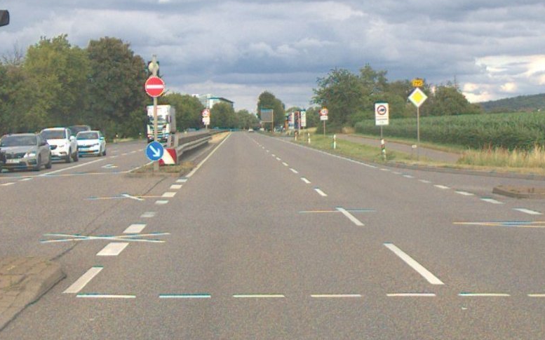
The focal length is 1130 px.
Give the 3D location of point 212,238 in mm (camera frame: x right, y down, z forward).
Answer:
(-835, 919, 15934)

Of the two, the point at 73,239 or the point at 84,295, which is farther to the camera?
the point at 73,239

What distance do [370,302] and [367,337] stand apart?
1.78 meters

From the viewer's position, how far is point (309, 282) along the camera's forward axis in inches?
452

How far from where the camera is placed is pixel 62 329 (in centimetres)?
868

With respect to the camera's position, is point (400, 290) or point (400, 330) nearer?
point (400, 330)

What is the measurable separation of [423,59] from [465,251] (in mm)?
32933

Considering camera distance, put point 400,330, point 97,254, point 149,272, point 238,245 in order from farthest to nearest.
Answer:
point 238,245 → point 97,254 → point 149,272 → point 400,330

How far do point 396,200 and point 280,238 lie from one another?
8.96 metres

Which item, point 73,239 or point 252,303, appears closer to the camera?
point 252,303

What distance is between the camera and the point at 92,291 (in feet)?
35.2

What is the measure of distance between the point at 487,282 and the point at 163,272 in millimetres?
3421

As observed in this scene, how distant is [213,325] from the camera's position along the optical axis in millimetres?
8875

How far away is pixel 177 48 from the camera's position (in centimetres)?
3559

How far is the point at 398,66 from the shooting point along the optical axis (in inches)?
1839

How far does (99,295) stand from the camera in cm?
1039

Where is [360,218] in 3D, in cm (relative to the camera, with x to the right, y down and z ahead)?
(153, 79, 1971)

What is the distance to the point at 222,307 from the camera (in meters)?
9.96

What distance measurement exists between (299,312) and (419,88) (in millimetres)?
37762

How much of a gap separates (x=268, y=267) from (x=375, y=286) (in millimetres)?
1822

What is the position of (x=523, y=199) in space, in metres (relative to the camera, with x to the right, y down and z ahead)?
(5.61, 0.63, 25.42)

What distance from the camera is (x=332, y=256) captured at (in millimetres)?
13707

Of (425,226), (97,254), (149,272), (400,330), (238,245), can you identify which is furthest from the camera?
(425,226)
